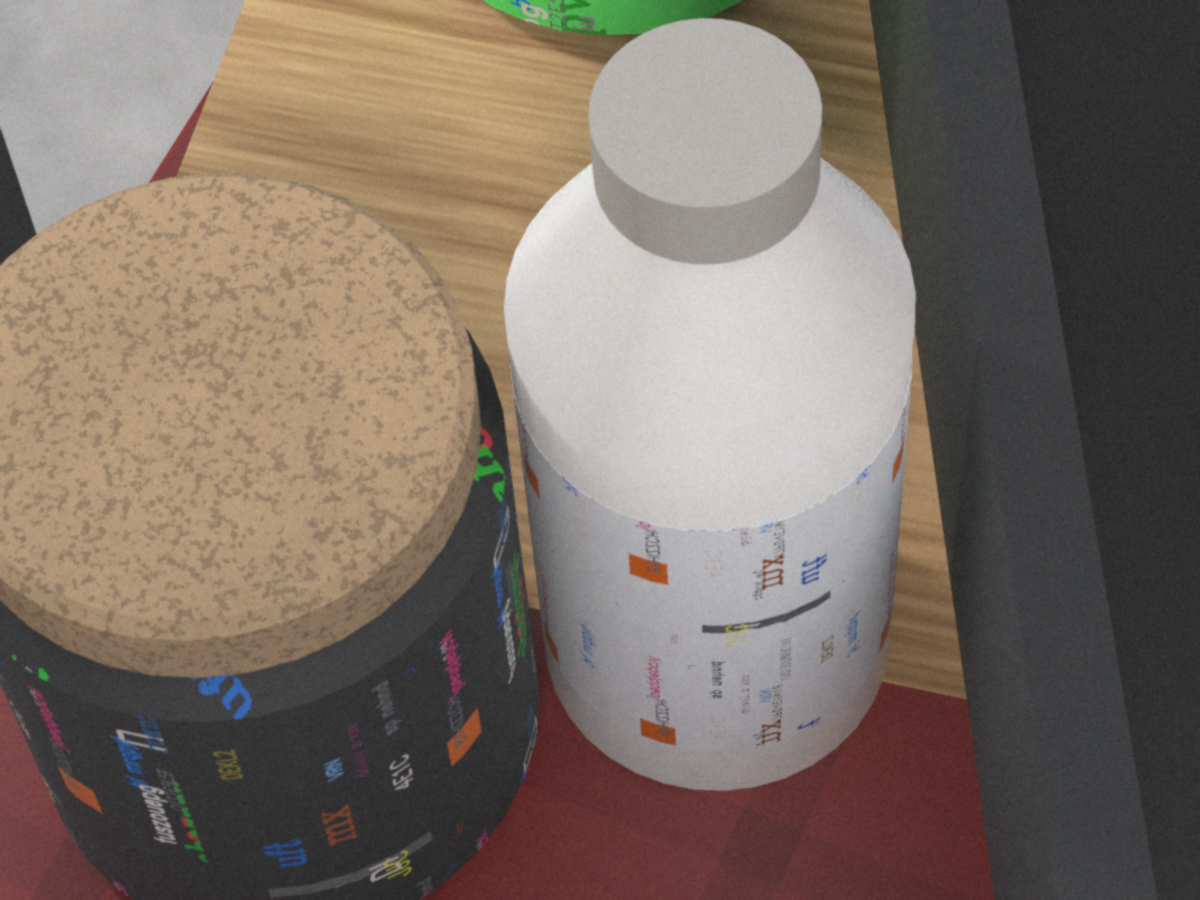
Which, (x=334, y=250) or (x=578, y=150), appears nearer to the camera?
(x=334, y=250)

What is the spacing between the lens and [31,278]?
1.498ft

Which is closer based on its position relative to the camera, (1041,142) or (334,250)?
(334,250)

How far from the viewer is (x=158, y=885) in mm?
501

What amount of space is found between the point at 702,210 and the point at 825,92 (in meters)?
0.194

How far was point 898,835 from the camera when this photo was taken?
1.715 feet

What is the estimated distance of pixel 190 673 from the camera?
437 millimetres

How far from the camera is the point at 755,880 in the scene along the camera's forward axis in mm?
520

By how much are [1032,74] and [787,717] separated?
149mm

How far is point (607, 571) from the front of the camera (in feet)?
1.551

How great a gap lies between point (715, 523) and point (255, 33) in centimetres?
20.0

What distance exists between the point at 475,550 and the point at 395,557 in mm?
22

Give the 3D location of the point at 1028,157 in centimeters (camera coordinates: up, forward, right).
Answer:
(4.5, 49.7, 6.6)

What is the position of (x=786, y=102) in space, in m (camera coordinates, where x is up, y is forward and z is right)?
(0.045, 0.417, 0.024)

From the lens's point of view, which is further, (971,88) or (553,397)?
(971,88)

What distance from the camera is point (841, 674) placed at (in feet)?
1.666

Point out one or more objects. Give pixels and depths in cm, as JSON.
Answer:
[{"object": "bottle", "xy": [712, 416], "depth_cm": 43.5}]

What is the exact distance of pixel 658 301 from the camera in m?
0.428
